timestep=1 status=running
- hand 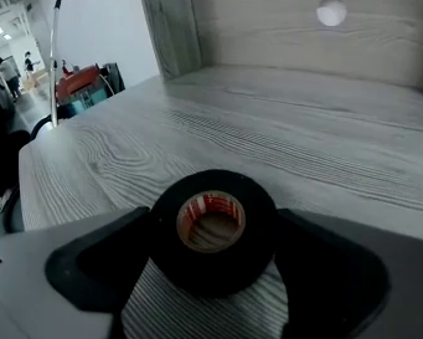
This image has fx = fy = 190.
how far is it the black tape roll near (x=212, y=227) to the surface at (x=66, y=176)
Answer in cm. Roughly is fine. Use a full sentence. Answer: The black tape roll near (x=212, y=227) and the surface at (x=66, y=176) sit about 18 centimeters from each other.
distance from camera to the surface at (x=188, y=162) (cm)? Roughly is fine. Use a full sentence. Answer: Seen from the camera, the surface at (x=188, y=162) lies at a depth of 18 centimeters.
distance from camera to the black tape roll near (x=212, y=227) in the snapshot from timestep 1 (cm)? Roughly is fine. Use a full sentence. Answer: Looking through the camera, the black tape roll near (x=212, y=227) in the snapshot from timestep 1 is about 13 centimeters away.
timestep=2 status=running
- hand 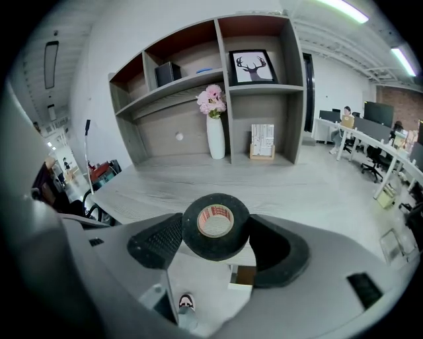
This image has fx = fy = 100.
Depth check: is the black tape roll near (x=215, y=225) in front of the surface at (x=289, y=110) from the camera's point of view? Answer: yes
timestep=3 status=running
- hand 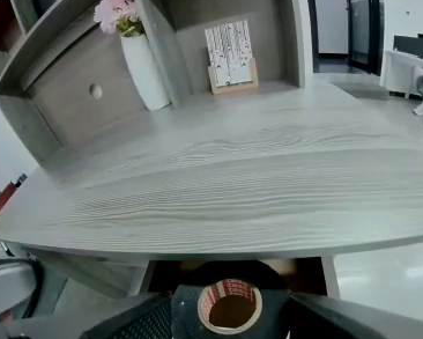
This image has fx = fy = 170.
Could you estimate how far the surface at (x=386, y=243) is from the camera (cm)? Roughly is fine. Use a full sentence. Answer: The depth at the surface at (x=386, y=243) is 6 centimeters.
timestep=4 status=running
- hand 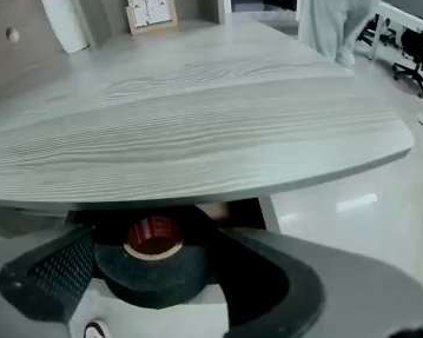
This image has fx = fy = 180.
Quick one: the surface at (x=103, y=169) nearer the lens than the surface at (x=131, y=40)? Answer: yes
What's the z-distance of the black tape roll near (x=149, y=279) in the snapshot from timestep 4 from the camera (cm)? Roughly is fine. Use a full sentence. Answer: Seen from the camera, the black tape roll near (x=149, y=279) in the snapshot from timestep 4 lies at a depth of 8 centimeters.
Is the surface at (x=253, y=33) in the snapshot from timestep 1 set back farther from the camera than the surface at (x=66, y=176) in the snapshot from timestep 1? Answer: yes
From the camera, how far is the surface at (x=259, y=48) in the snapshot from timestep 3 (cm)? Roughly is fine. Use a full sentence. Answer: The camera sees the surface at (x=259, y=48) in the snapshot from timestep 3 at a depth of 38 centimeters.
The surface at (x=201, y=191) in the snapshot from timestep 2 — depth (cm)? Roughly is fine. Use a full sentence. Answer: The distance from the camera to the surface at (x=201, y=191) in the snapshot from timestep 2 is 29 centimeters.
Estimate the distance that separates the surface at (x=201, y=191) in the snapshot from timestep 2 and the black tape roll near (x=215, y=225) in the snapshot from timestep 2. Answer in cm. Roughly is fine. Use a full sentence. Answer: distance from the surface at (x=201, y=191) in the snapshot from timestep 2 to the black tape roll near (x=215, y=225) in the snapshot from timestep 2 is roughly 12 centimeters
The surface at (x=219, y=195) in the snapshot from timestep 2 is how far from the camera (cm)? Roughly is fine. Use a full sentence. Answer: The range from the camera to the surface at (x=219, y=195) in the snapshot from timestep 2 is 11 centimeters.
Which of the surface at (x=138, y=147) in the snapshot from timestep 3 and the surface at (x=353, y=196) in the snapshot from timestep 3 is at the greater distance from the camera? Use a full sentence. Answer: Out of the surface at (x=138, y=147) in the snapshot from timestep 3 and the surface at (x=353, y=196) in the snapshot from timestep 3, the one further from the camera is the surface at (x=138, y=147) in the snapshot from timestep 3.
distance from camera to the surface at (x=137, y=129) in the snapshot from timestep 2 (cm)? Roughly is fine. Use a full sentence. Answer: The image puts the surface at (x=137, y=129) in the snapshot from timestep 2 at a depth of 55 centimeters.
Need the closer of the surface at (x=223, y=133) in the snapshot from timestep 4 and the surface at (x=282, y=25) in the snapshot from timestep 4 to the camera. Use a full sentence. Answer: Between the surface at (x=223, y=133) in the snapshot from timestep 4 and the surface at (x=282, y=25) in the snapshot from timestep 4, the one more in the foreground is the surface at (x=223, y=133) in the snapshot from timestep 4.
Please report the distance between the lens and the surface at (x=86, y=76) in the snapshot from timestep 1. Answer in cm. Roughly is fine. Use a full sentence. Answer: Looking through the camera, the surface at (x=86, y=76) in the snapshot from timestep 1 is about 83 centimeters away.
